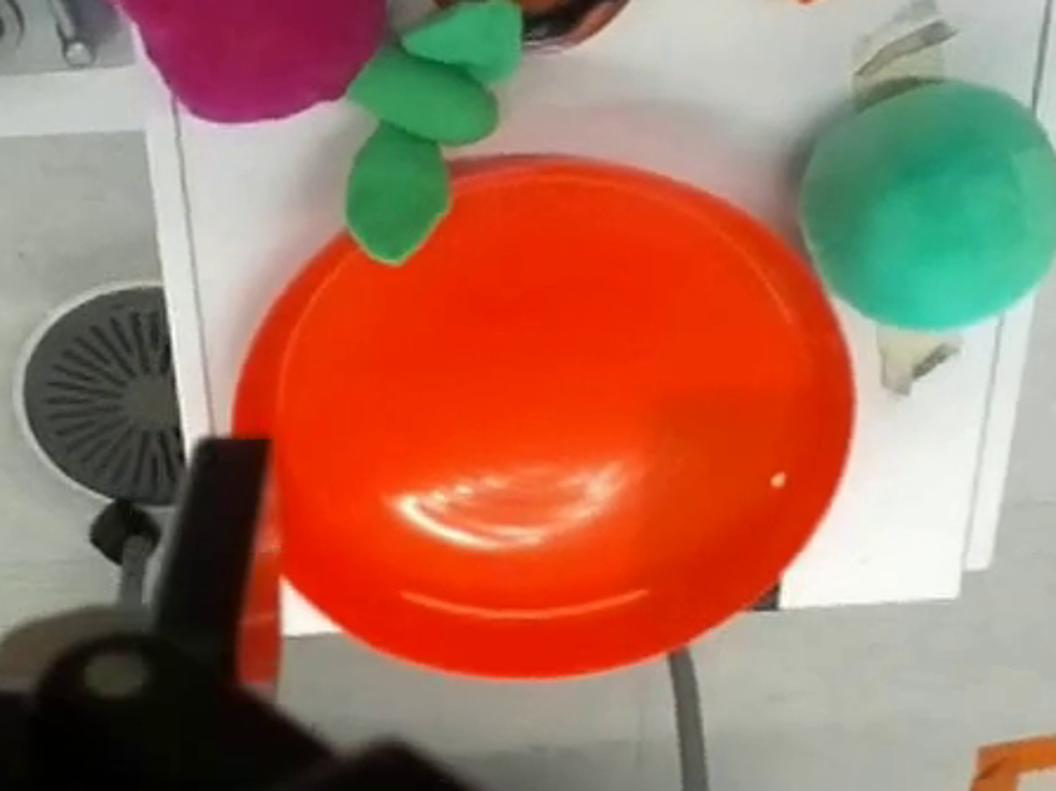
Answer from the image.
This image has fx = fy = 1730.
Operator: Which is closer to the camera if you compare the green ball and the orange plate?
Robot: the green ball
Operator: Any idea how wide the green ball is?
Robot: 2.7 inches
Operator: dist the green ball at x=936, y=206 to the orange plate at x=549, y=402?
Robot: 5.5 inches
